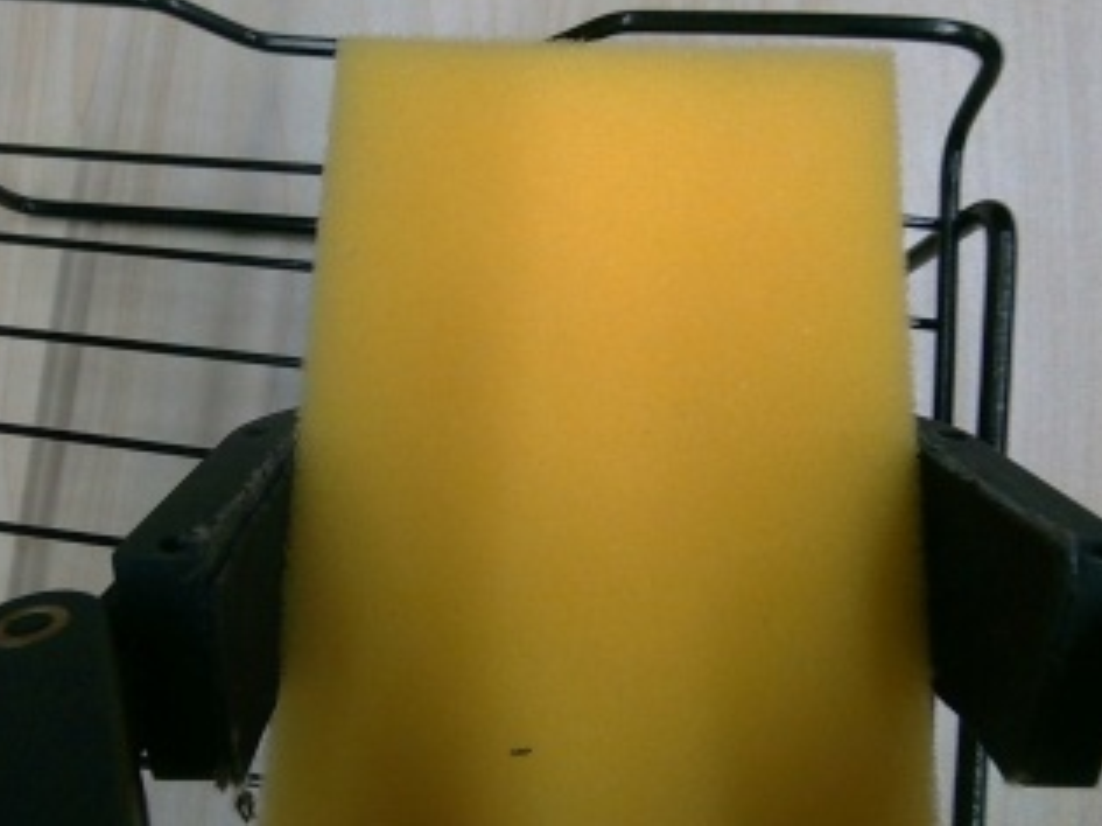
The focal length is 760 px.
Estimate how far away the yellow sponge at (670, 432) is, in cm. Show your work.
Real size ≈ 6.6 cm
Edges: (302, 432), (911, 432)
Size in the image = 911 - 302 = 609 px
Distance = focal length × real size / size in the image = 760 × 6.6 / 609 = 8.2 cm
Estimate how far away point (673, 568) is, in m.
0.079
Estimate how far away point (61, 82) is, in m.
0.181
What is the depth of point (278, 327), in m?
0.170
